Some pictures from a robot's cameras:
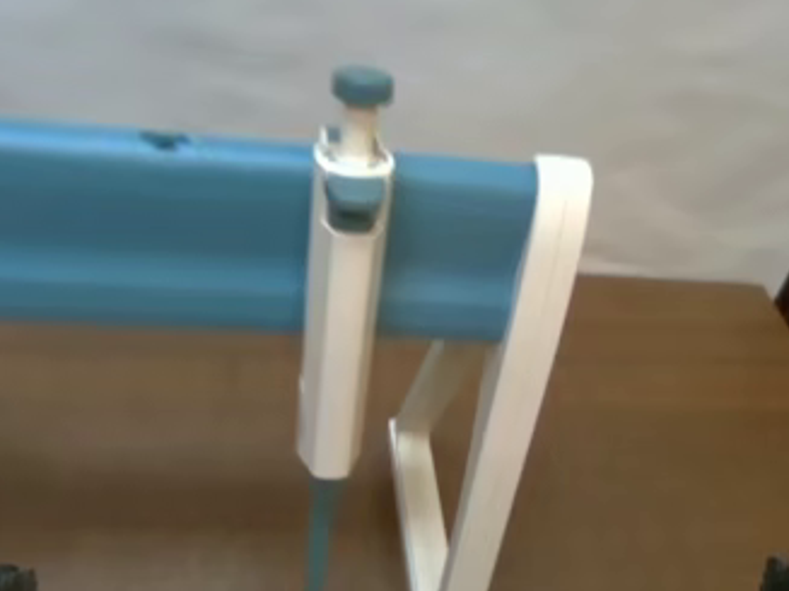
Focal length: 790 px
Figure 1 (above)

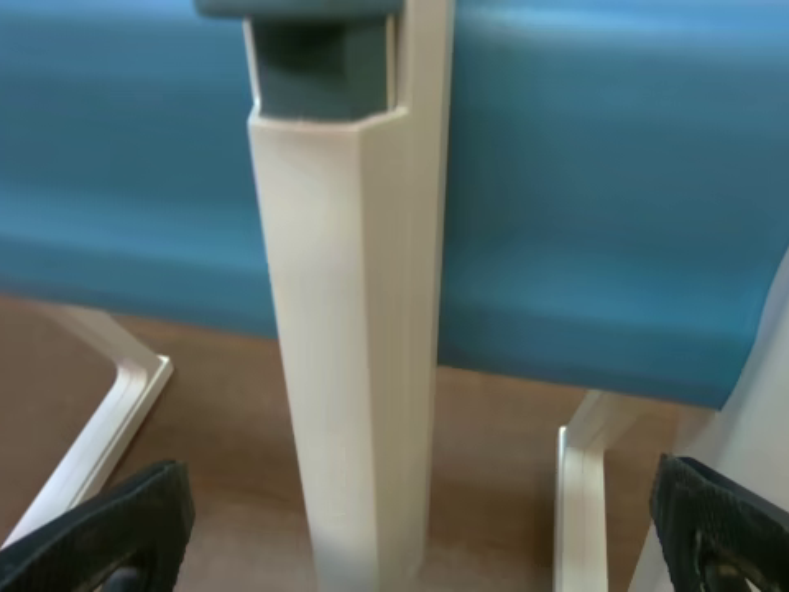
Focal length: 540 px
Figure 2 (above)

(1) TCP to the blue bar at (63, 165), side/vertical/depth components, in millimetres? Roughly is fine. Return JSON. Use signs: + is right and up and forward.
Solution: {"right_mm": -81, "up_mm": 44, "forward_mm": 43}
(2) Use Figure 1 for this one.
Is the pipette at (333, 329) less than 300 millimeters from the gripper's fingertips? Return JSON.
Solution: {"value": true}
